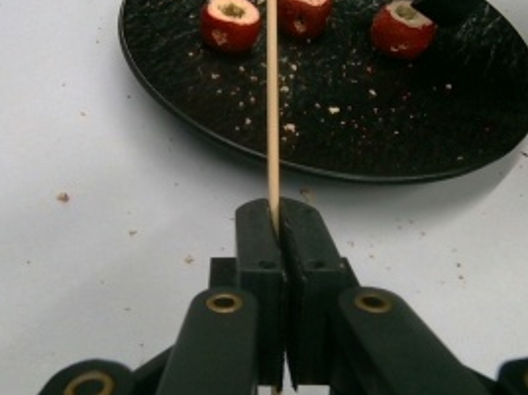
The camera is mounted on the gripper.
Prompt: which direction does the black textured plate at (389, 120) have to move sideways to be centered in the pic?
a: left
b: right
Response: a

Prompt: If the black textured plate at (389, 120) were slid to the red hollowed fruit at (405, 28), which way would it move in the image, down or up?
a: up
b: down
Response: a

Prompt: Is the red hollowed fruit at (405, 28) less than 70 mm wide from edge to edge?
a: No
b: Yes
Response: b

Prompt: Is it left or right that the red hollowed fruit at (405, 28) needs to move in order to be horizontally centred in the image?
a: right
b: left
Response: b

